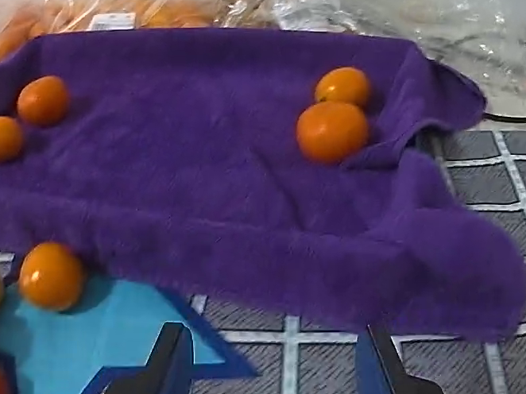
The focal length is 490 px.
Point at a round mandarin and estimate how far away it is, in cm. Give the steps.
Pixel: (331, 133)
Opposite edges: (295, 133), (369, 133)
Apparent size = 369 - 295 = 74 px
Actual size ≈ 4.0 cm
Depth = focal length × actual size / apparent size = 490 × 4.0 / 74 = 26.5 cm
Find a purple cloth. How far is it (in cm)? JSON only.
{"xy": [172, 175], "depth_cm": 27.6}
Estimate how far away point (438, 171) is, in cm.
22.0
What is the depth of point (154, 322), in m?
0.210
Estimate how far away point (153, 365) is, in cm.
9.6
